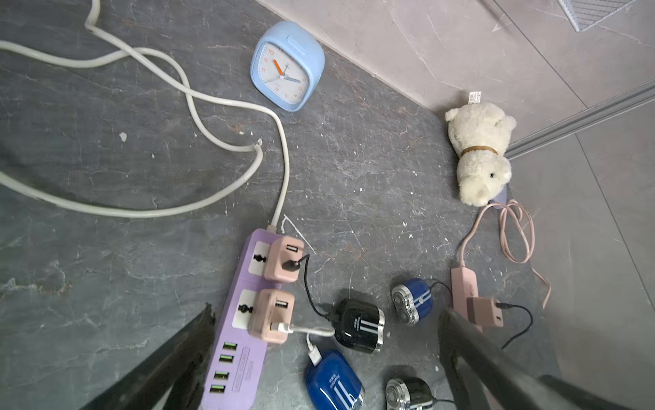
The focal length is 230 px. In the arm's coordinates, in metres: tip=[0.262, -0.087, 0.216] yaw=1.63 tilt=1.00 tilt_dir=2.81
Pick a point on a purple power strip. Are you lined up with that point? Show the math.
Purple power strip: pixel (234, 355)
Going straight down, the gripper lands at: (238, 314)
Error right in the picture ≈ 0.002 m
Error up in the picture ≈ -0.033 m
Picture right, in the arm's axes = (cos(yaw), sin(yaw)) = (cos(1.63), sin(1.63)) = (-0.059, 0.998)
Picture up, in the arm's axes = (-sin(yaw), cos(yaw)) = (-0.998, -0.059)
Move = error right · picture right + error up · picture up = 0.002 · (-0.059, 0.998) + (-0.033) · (-0.998, -0.059) = (0.033, 0.004) m
New position = tip + move = (0.262, -0.087) + (0.033, 0.004) = (0.295, -0.083) m
Distance to move = √(0.033² + 0.004²) = 0.033 m
Lined up (within 0.02 m)? 0.033 ≥ 0.02, so no
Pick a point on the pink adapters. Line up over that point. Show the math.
Pink adapters: pixel (271, 316)
Going straight down, the gripper lands at: (238, 314)
Error right in the picture ≈ 0.020 m
Error up in the picture ≈ -0.001 m
Picture right, in the arm's axes = (cos(yaw), sin(yaw)) = (cos(1.63), sin(1.63)) = (-0.059, 0.998)
Picture up, in the arm's axes = (-sin(yaw), cos(yaw)) = (-0.998, -0.059)
Move = error right · picture right + error up · picture up = 0.020 · (-0.059, 0.998) + (-0.001) · (-0.998, -0.059) = (0.000, 0.020) m
New position = tip + move = (0.262, -0.087) + (0.000, 0.020) = (0.262, -0.067) m
Distance to move = √(0.000² + 0.020²) = 0.02000 m
Lined up before moving (within 0.02 m)? 0.02000 ≥ 0.02, so no
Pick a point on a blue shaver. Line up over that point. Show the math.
Blue shaver: pixel (333, 379)
Going straight down, the gripper lands at: (238, 314)
Error right in the picture ≈ 0.113 m
Error up in the picture ≈ -0.064 m
Picture right, in the arm's axes = (cos(yaw), sin(yaw)) = (cos(1.63), sin(1.63)) = (-0.059, 0.998)
Picture up, in the arm's axes = (-sin(yaw), cos(yaw)) = (-0.998, -0.059)
Move = error right · picture right + error up · picture up = 0.113 · (-0.059, 0.998) + (-0.064) · (-0.998, -0.059) = (0.057, 0.117) m
New position = tip + move = (0.262, -0.087) + (0.057, 0.117) = (0.319, 0.030) m
Distance to move = √(0.057² + 0.117²) = 0.130 m
Lined up before moving (within 0.02 m)? 0.130 ≥ 0.02, so no
